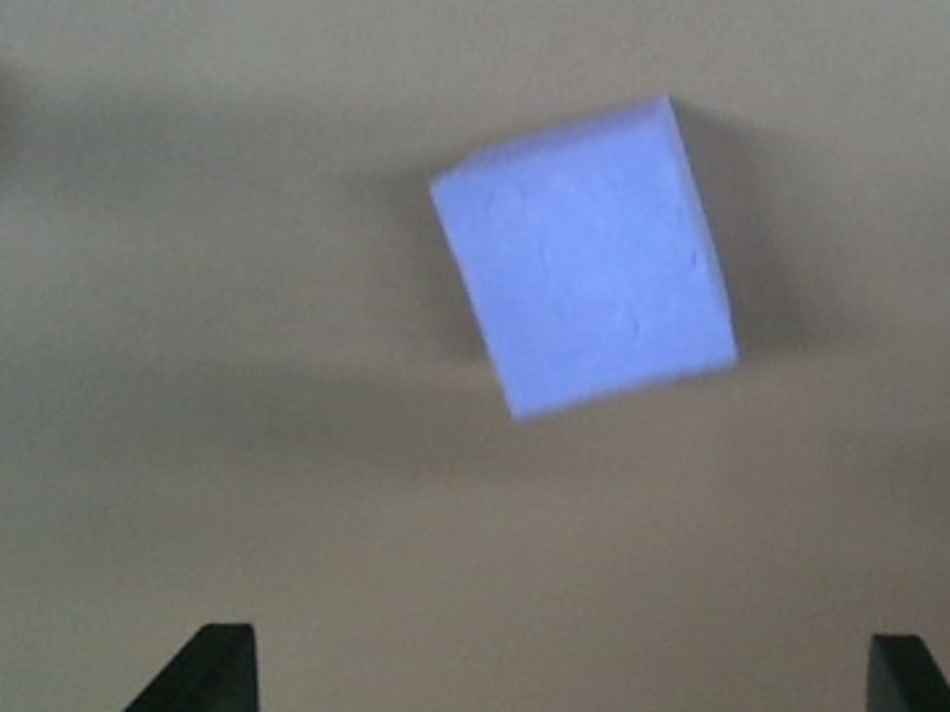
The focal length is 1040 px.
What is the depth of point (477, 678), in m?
0.350
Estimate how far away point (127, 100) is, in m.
0.301
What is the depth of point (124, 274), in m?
0.316
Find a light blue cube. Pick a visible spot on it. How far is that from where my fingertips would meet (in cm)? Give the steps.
Where the fingertips would meet: pixel (564, 684), depth ~ 16.4 cm
Light blue cube: pixel (576, 228), depth ~ 24.2 cm
Ahead = object depth - fingertip depth = 24.2 - 16.4 = 7.8 cm
Right of the fingertips ~ -0.2 cm
Down from the fingertips ~ -7.7 cm
Straight-line distance = sqrt(ahead**2 + right**2 + down**2) = sqrt(7.8**2 + (-0.2)**2 + (-7.7)**2) = 11.0 cm
